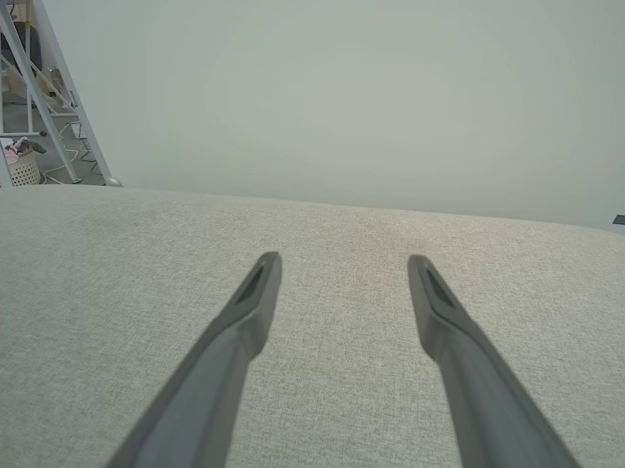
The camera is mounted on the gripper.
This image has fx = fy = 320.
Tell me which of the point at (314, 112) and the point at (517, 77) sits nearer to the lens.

the point at (517, 77)

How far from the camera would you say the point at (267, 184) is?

about 728mm

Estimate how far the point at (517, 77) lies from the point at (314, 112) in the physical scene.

about 343mm

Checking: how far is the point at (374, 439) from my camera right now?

about 203mm

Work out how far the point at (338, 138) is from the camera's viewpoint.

about 619mm

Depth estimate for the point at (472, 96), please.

about 512mm

